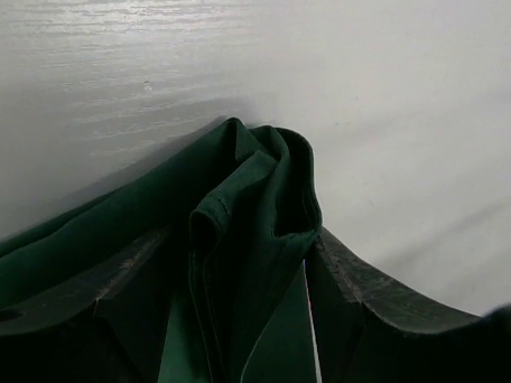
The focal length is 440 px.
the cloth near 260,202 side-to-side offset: 0.3 inches to the right
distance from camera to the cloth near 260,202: 5.6 inches
